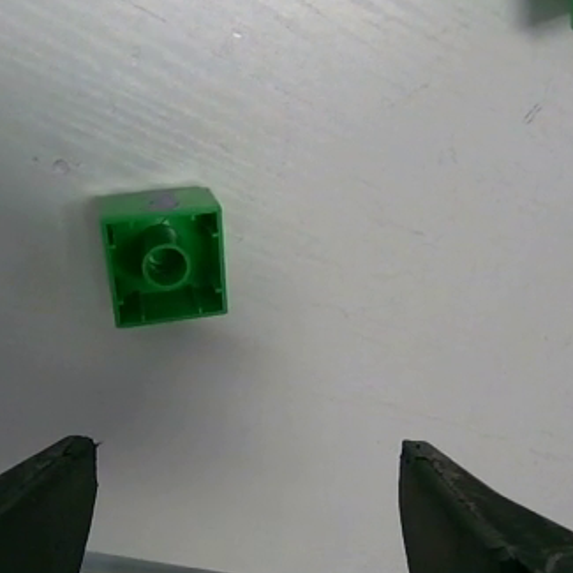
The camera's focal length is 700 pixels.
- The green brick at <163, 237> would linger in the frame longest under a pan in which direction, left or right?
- left
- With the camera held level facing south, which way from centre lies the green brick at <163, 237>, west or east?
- east
